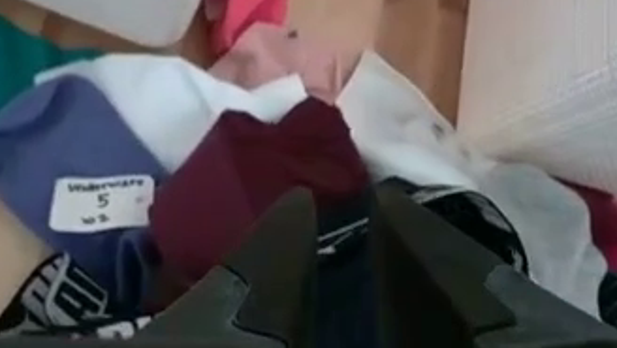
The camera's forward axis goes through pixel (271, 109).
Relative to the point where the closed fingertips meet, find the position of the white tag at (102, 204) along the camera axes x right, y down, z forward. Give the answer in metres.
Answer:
(-0.103, 0.031, 0.210)
